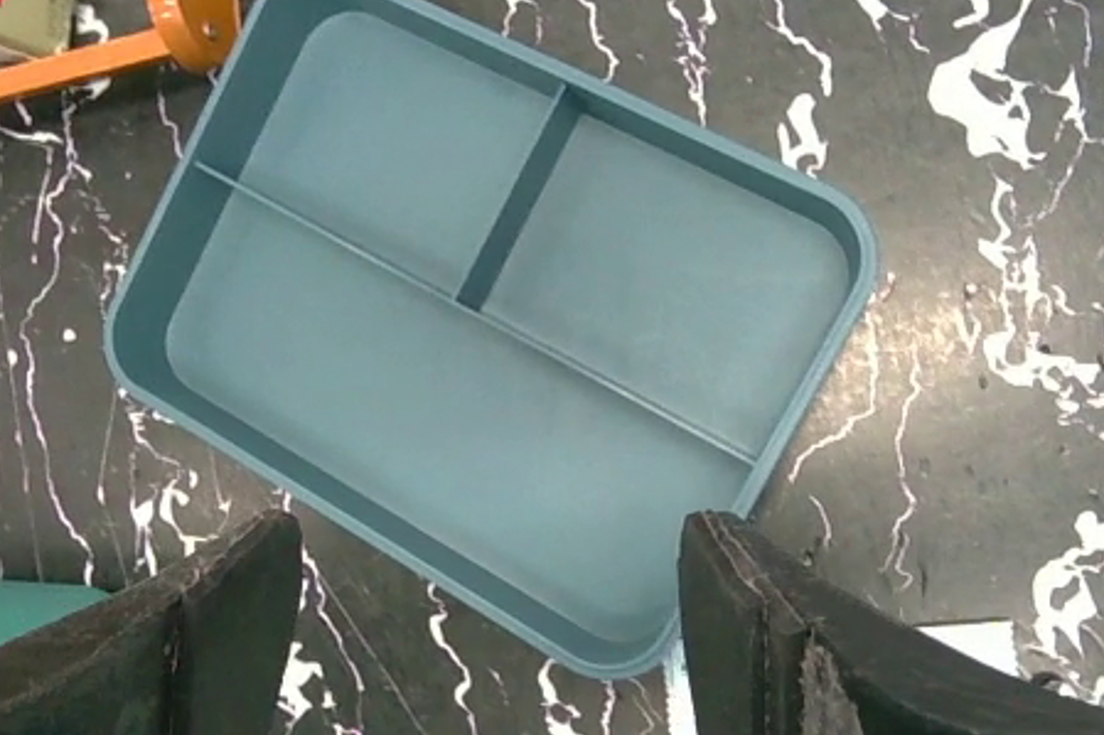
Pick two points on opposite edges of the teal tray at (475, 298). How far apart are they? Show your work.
True size ≈ 15.6 cm
Edges: (369, 536), (597, 81)
Size in the image = √((597 - 369)² + (536 - 81)²) = 509 px
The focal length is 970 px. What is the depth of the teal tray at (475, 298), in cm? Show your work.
Distance from the camera = focal length · true size / size in the image = 970 · 15.6 / 509 = 29.7 cm
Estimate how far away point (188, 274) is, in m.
0.34
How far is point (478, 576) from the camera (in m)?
0.31
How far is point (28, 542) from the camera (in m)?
0.36
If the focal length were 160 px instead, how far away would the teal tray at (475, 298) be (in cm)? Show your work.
Distance from the camera = focal length · true size / size in the image = 160 · 15.6 / 509 = 4.9 cm
